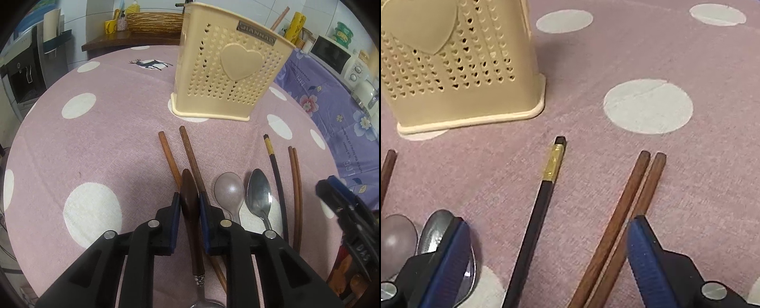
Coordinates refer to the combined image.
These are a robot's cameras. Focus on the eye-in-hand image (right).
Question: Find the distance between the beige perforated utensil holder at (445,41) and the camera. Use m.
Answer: About 0.219 meters from the camera.

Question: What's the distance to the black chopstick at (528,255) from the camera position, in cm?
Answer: 18.3 centimeters or so.

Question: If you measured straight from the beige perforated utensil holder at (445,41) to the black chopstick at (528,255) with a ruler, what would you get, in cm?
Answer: Just about 15.0 centimeters.

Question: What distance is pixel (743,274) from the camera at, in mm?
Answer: 157 millimeters or so.

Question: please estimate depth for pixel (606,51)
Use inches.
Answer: 13.0 inches, roughly.

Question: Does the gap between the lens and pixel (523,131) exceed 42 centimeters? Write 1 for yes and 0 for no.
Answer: 0

